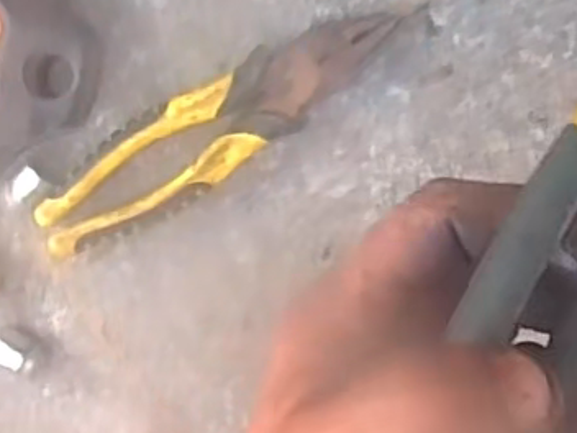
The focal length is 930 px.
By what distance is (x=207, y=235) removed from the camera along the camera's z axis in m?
0.455

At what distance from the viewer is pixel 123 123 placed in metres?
0.459

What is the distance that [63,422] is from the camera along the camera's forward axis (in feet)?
1.553

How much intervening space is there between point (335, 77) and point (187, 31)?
77 mm

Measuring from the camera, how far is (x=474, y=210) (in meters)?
0.215

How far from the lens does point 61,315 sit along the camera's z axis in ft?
1.526

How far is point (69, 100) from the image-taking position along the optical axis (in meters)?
0.447

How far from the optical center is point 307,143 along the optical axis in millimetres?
453

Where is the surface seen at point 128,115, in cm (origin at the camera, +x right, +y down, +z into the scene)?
(-8.1, -5.1, 45.9)

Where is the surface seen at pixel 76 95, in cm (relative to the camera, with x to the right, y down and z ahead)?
(-10.6, -6.0, 44.9)

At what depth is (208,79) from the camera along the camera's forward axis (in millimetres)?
454

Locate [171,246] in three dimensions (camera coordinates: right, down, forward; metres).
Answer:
(-0.059, 0.015, 0.453)

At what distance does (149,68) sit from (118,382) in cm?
16.0

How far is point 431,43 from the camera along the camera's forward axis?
1.463 ft
